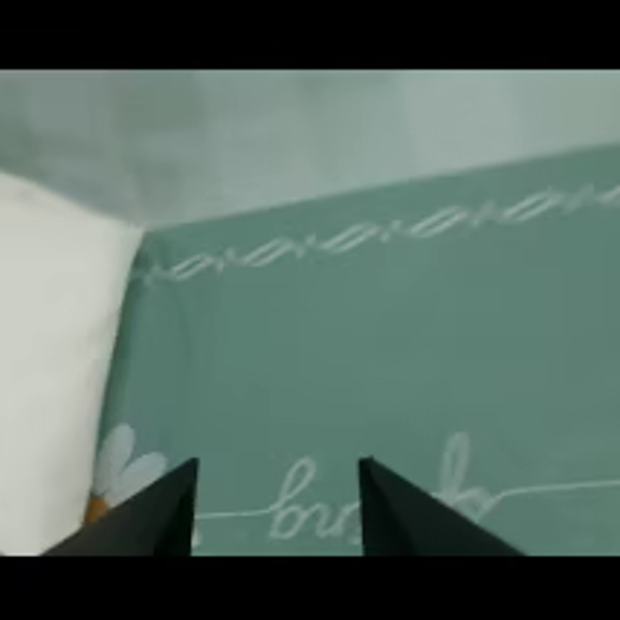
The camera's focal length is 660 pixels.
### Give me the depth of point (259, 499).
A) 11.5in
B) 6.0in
A) 11.5in

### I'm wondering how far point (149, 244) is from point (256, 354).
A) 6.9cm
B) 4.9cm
A) 6.9cm

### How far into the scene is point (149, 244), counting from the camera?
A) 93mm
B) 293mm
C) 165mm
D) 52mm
B) 293mm

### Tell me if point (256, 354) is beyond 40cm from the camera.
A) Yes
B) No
B) No

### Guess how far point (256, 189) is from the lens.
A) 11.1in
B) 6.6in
A) 11.1in

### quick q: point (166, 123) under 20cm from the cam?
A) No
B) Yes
A) No

